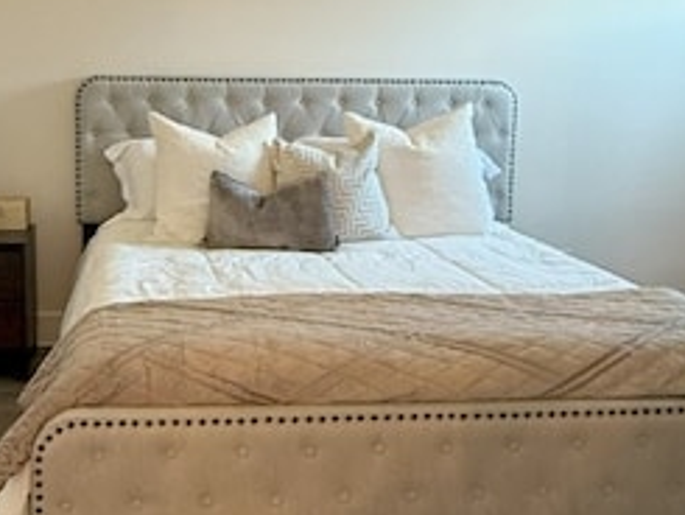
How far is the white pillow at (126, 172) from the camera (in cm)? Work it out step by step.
Endpoints: (130, 138), (137, 218)
True span: about 35.4 cm
Span in the image = sqrt((137 - 130)^2 + (218 - 138)^2) = 80 px
Focal length: about 930 px
Depth = focal length * true span / span in the image = 930 * 35.4 / 80 = 411.5 cm
